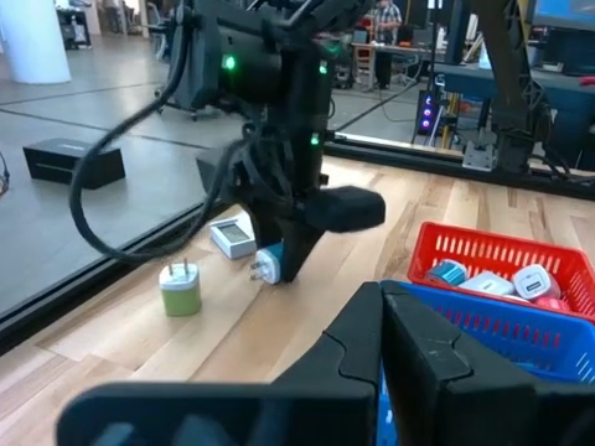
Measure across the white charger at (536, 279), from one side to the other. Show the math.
True size: about 2.9 cm
Edge pixels: (535, 264), (538, 296)
Size in pixels = sqrt((538 - 535)^2 + (296 - 264)^2) = 32 px
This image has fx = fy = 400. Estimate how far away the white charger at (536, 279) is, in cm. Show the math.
Depth = focal length * true size / size in pixels = 400 * 2.9 / 32 = 36.2 cm
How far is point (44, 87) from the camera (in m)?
4.653
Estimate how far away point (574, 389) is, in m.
0.035
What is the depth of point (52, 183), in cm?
254.4
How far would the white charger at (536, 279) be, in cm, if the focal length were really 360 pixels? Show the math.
Depth = focal length * true size / size in pixels = 360 * 2.9 / 32 = 32.6 cm
